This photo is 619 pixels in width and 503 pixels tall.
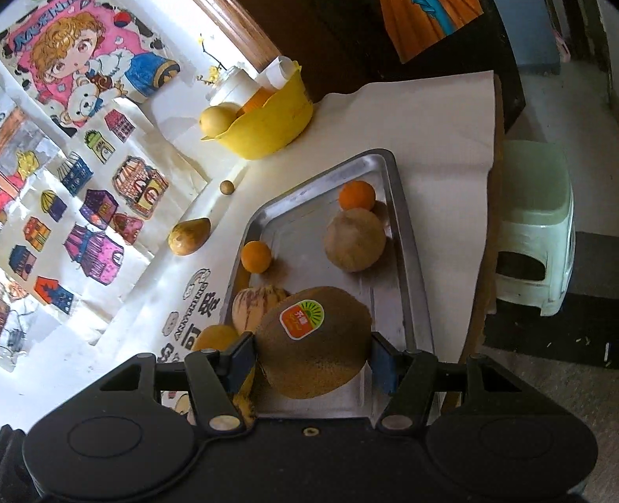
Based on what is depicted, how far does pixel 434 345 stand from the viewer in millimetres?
166

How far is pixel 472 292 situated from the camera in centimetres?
17.0

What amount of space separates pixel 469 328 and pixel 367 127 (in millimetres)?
301

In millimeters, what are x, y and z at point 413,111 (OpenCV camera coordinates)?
(134, -184, 335)

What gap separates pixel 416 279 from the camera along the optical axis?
0.597 ft

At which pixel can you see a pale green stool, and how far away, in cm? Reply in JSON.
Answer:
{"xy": [537, 229], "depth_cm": 43.1}

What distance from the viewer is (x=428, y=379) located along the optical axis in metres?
0.070

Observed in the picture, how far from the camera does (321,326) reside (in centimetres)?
11.8

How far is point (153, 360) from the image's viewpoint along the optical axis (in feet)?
0.256

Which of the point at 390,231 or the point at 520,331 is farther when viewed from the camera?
the point at 520,331

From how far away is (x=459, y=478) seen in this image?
35 millimetres

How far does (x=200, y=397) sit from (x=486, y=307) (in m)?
0.181

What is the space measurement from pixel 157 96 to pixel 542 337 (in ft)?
3.402

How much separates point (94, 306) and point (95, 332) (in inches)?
1.66

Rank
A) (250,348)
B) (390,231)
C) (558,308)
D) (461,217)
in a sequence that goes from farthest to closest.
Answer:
(558,308), (390,231), (461,217), (250,348)

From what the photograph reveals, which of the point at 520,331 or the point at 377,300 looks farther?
the point at 520,331

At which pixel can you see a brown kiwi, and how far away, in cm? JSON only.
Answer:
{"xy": [314, 341], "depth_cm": 11.5}

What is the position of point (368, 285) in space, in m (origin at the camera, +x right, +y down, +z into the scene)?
(0.045, 0.026, 0.220)

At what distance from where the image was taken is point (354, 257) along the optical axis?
213mm
